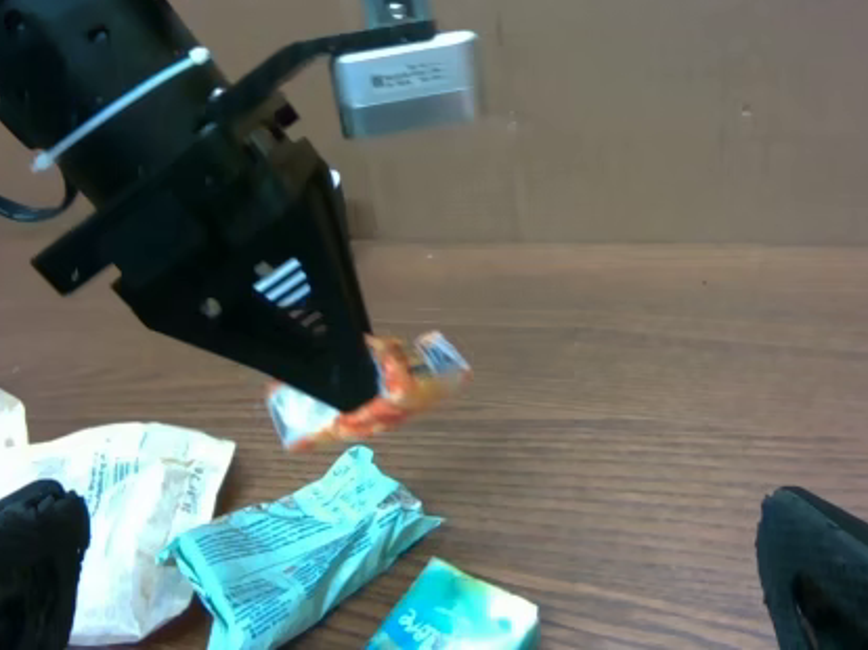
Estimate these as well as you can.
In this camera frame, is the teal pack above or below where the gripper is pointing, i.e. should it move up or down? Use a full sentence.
Seen from the hand camera, aiming at the teal pack calls for a shift down.
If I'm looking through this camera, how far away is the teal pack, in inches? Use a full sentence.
The camera sees the teal pack at a depth of 10.4 inches.
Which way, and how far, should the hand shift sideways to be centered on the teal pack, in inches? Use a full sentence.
For the fingers to line up with the teal pack, the hand should shift 0.3 inches to the right.
